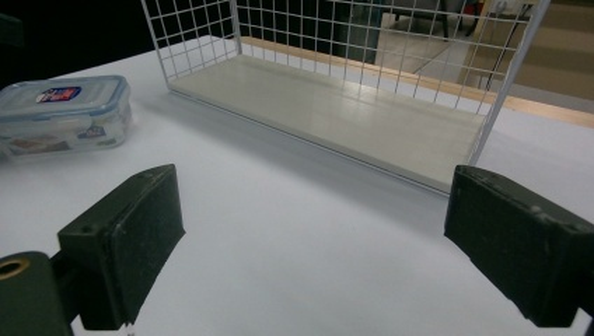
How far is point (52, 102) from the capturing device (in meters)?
0.300

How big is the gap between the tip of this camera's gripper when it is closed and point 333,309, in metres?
0.113

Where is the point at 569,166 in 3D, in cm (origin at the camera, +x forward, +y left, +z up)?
(29.6, -26.8, 0.2)

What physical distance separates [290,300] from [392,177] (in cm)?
15.4

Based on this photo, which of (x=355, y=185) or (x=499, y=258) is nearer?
(x=499, y=258)

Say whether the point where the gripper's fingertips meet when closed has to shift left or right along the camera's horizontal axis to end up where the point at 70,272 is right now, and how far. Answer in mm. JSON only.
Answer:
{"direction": "left", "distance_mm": 53}

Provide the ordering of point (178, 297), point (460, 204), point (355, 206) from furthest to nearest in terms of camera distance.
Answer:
point (355, 206) → point (178, 297) → point (460, 204)

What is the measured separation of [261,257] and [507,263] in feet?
0.566

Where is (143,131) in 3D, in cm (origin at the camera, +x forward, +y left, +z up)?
(36.0, 18.1, 4.4)

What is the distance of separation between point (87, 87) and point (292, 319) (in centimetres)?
32.0

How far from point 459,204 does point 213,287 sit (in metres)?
0.168

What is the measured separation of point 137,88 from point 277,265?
377 mm

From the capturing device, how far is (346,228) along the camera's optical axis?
0.240 metres

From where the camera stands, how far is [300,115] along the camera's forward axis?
0.357m

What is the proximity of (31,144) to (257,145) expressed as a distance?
0.224 m

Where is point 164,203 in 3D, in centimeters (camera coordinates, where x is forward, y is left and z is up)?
(8.2, 3.5, -1.0)

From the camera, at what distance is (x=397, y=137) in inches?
12.50

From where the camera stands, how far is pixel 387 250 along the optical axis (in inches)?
8.78

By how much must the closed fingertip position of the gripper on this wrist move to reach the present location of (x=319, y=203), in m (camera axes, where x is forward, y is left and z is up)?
(0.151, -0.010, -0.025)

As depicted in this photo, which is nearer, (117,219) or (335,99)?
(117,219)

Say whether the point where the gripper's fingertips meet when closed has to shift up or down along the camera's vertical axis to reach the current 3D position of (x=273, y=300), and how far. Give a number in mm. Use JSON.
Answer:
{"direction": "down", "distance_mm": 79}

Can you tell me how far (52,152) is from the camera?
1.030ft

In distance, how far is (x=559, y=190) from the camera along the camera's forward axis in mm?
271

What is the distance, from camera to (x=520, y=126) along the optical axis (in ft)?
1.167

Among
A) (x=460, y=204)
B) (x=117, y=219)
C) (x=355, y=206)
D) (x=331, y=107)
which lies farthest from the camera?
(x=331, y=107)

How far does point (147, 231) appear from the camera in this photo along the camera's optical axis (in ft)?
0.237

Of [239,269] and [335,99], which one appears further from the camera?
[335,99]
